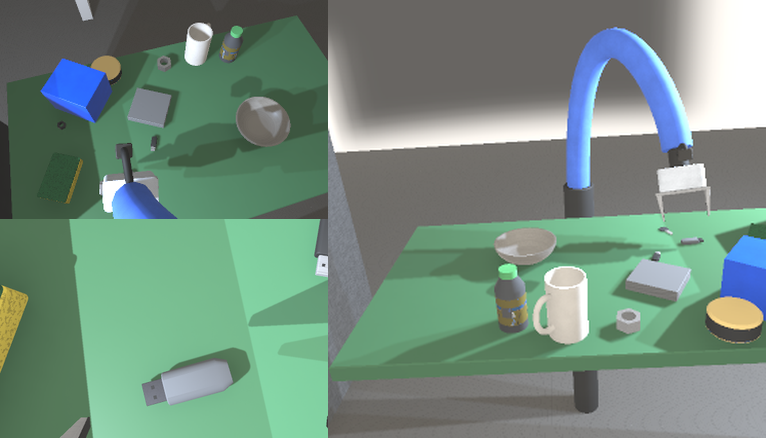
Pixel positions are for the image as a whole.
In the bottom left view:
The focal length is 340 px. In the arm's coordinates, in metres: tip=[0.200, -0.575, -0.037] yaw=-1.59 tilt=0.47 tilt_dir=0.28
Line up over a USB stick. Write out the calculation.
USB stick: pixel (189, 383)
Where the gripper would land: (215, 406)
Gap right in the image ≈ -0.012 m
Gap up in the image ≈ 0.013 m
Image right, in the arm's axes = (cos(yaw), sin(yaw)) = (cos(-1.59), sin(-1.59)) = (-0.019, -1.000)
Image up, in the arm's axes = (-sin(yaw), cos(yaw)) = (1.000, -0.019)
Move = gap right · image right + gap up · image up = -0.012 · (-0.019, -1.000) + 0.013 · (1.000, -0.019) = (0.013, 0.012) m
Target = tip + move = (0.200, -0.575) + (0.013, 0.012) = (0.213, -0.563) m
Length of the move = √(0.013² + 0.012²) = 0.018 m
Lined up already (within 0.02 m)? 0.018 < 0.02, so yes
